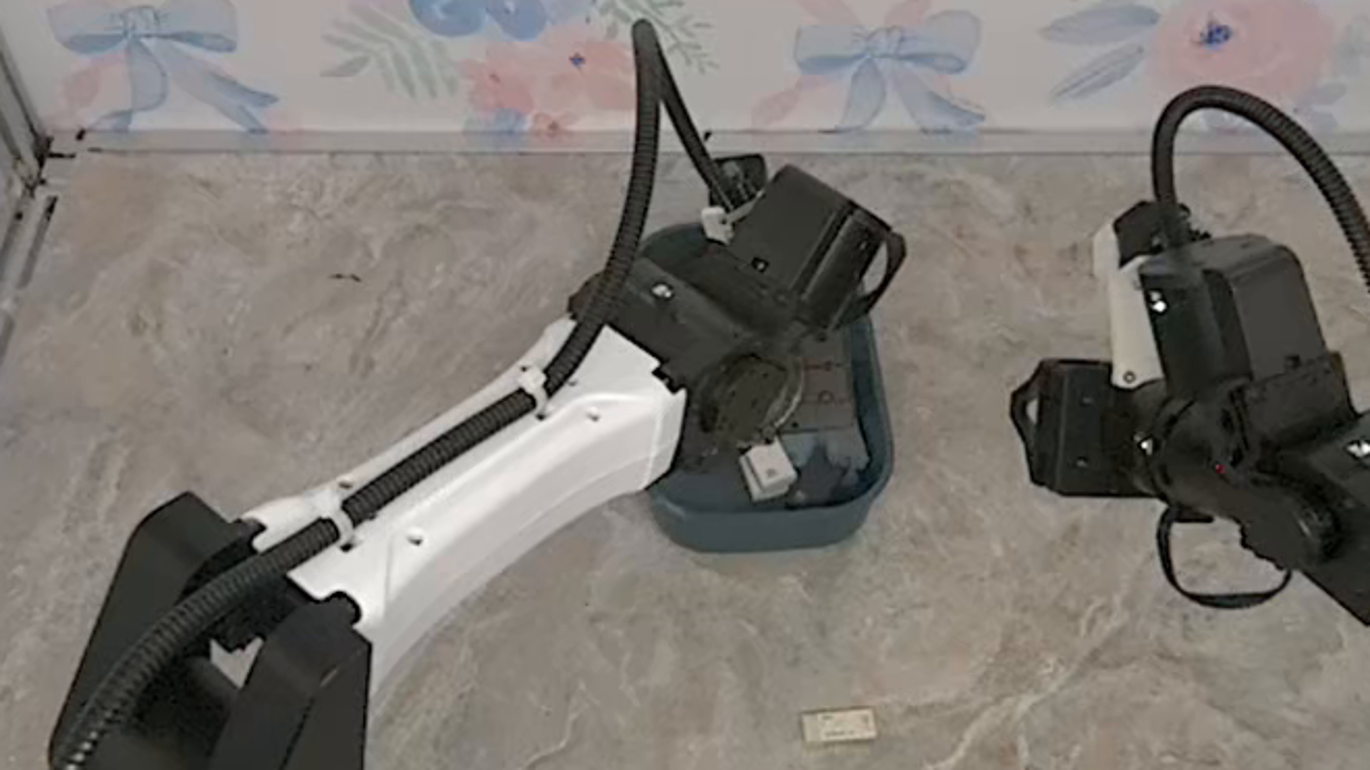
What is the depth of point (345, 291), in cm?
113.4
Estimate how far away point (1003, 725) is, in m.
0.929
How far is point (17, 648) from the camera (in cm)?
95.5
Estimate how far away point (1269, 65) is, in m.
1.210
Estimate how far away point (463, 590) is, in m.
0.550
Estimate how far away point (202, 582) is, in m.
0.493
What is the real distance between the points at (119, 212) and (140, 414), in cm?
19.8
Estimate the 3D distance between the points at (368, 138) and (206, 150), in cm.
12.7
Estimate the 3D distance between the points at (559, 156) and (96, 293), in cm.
36.0
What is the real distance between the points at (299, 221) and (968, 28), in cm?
53.0
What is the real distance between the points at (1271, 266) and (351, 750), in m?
0.410
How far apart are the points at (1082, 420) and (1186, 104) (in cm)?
17.1
